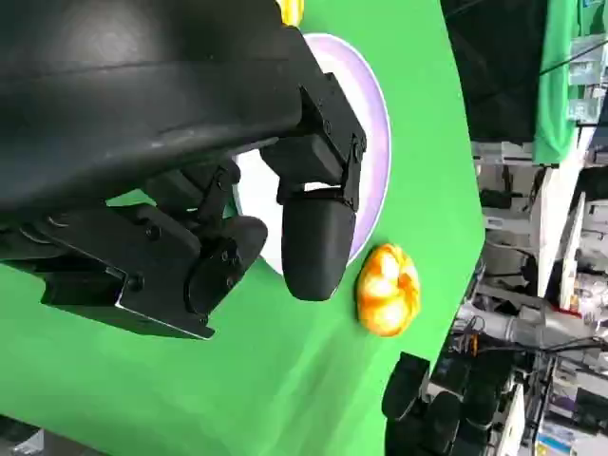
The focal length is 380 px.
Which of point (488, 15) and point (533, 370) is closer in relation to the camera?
point (488, 15)

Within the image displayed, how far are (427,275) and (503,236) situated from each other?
3265 millimetres

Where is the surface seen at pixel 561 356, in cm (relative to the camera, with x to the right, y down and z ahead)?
(168.7, 85.4, 246.9)

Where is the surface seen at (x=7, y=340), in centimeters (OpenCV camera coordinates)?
(-14.5, 5.4, 17.7)

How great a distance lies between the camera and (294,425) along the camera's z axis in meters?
0.366

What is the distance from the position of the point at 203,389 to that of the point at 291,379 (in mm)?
102

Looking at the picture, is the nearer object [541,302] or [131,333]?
[131,333]

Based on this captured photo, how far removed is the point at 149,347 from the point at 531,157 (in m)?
1.022

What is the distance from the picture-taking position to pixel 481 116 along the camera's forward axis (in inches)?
37.13

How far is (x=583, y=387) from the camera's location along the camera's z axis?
258.7 centimetres

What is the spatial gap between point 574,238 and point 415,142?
2.371m

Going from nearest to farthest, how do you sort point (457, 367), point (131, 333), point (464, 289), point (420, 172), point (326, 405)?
point (131, 333)
point (326, 405)
point (420, 172)
point (464, 289)
point (457, 367)

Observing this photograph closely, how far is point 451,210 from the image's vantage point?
0.615 m

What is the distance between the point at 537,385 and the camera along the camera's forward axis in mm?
2708

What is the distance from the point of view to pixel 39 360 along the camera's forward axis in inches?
7.43

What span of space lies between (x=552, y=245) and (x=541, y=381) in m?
1.926

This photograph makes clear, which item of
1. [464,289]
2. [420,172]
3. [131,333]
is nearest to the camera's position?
[131,333]

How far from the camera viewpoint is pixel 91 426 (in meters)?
0.213

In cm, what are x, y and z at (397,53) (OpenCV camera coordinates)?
(9.9, -19.8, 41.7)

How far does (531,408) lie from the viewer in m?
2.675

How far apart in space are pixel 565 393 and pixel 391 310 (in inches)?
119.50

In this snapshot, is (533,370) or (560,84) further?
(533,370)

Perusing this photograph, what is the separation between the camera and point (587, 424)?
2527 millimetres
